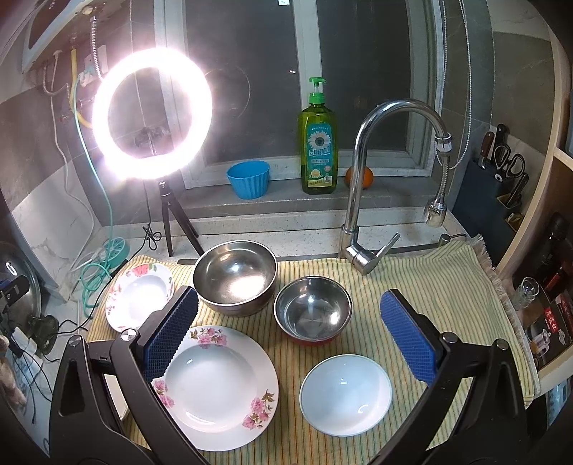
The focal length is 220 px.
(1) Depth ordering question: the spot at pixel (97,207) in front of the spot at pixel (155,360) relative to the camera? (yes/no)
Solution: No.
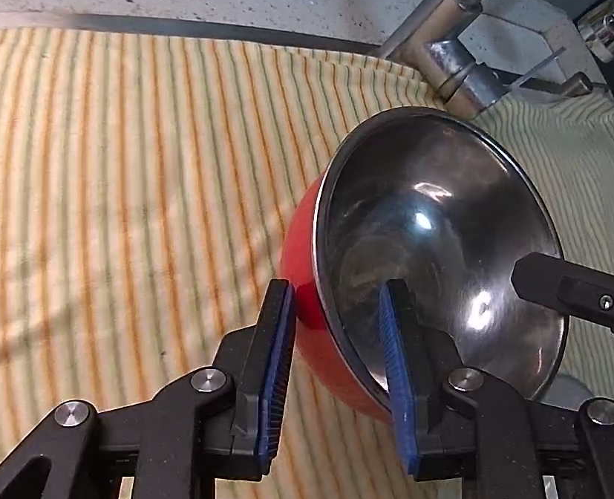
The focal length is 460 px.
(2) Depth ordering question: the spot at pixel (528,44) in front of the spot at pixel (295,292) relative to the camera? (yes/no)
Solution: No.
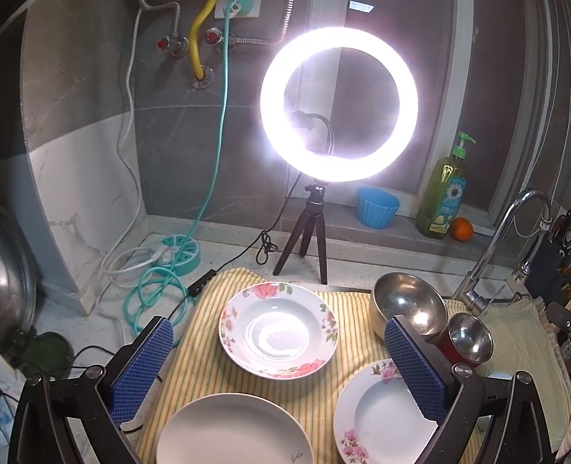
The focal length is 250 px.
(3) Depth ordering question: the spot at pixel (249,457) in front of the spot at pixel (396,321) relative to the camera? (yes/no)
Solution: No.
